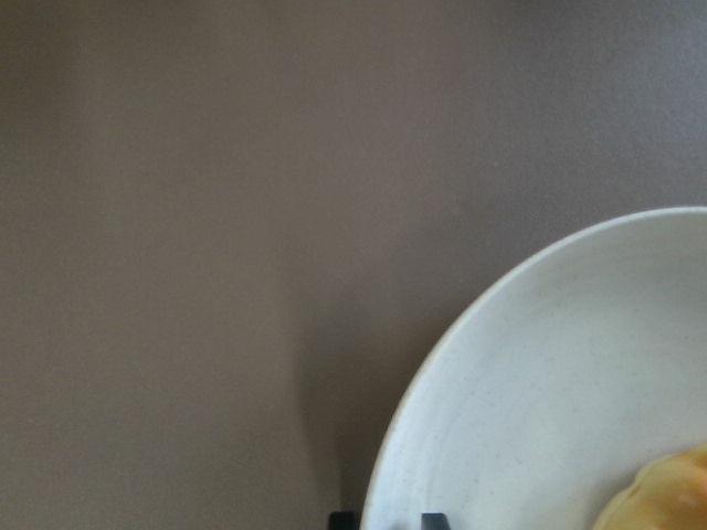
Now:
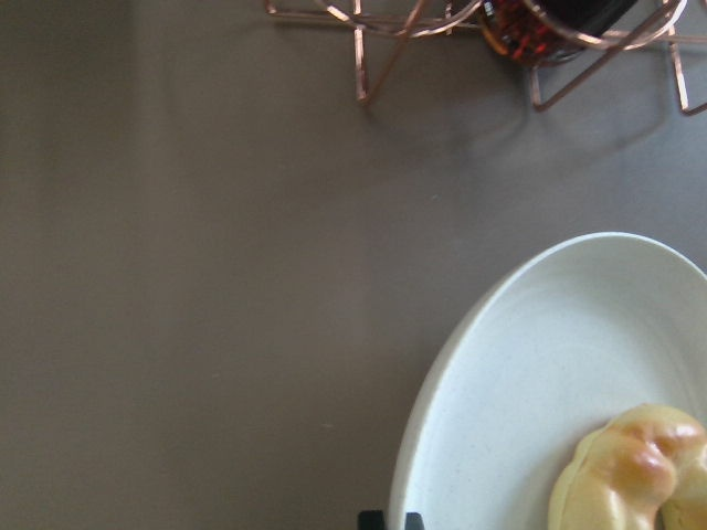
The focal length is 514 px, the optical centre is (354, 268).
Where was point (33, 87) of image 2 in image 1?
out of view
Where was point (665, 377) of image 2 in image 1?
out of view
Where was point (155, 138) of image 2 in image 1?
out of view
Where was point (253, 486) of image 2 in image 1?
out of view
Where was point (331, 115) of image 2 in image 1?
out of view
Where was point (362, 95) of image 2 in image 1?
out of view
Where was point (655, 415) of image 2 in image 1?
out of view
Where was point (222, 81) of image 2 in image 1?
out of view
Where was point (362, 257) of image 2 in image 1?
out of view
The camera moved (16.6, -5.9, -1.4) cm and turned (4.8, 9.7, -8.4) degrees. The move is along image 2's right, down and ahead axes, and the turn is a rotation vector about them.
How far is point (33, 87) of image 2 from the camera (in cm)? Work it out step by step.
In image 1: out of view, so can't triangulate
Estimated depth ~ 21.3 cm
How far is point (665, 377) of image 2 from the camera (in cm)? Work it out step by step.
In image 1: out of view, so can't triangulate
Estimated depth ~ 22.5 cm
